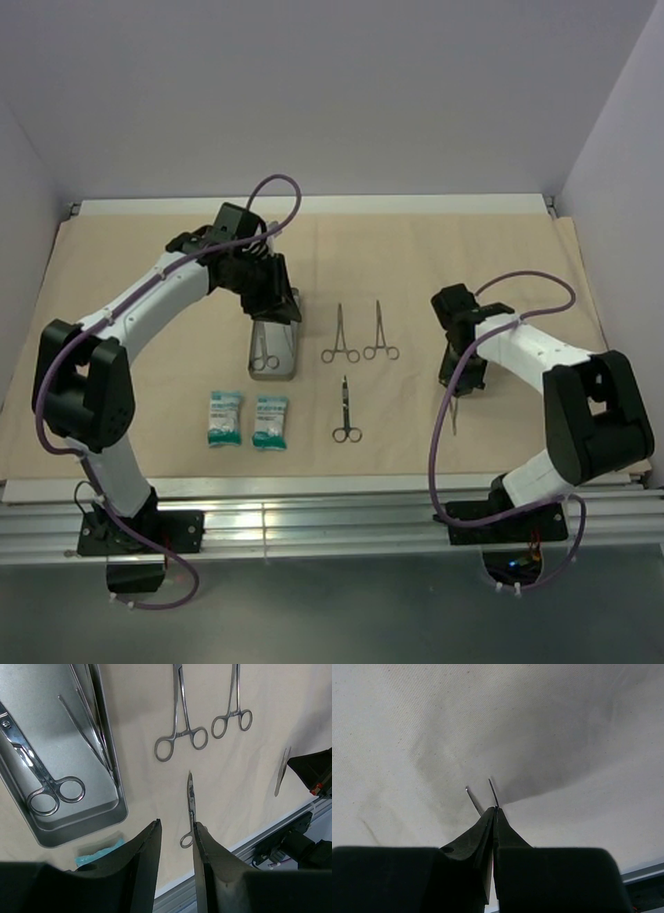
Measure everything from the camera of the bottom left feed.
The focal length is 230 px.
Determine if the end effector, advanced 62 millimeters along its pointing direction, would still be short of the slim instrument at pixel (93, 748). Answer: yep
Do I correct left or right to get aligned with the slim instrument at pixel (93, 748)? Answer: left
